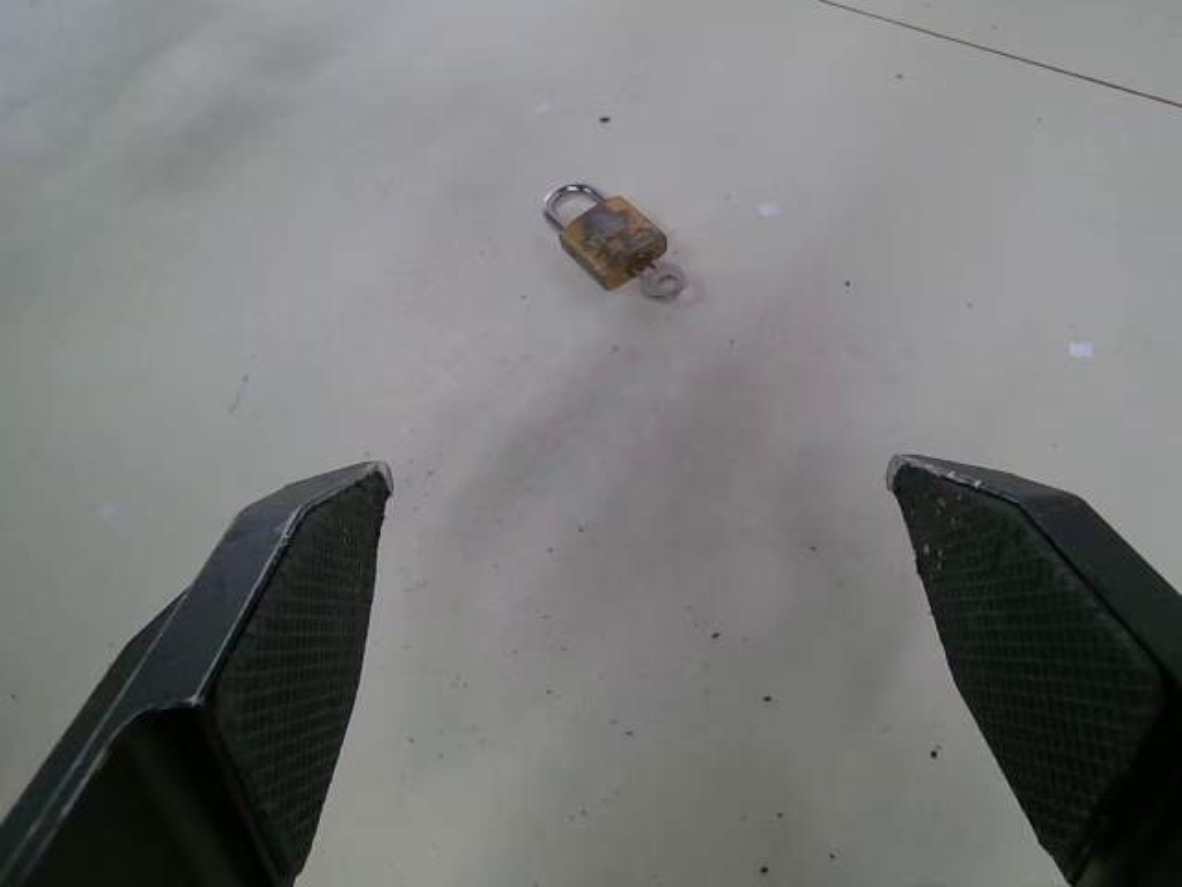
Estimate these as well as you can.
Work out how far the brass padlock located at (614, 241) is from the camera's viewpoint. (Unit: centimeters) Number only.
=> 19.5
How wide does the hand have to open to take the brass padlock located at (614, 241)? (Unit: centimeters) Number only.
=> 2.2
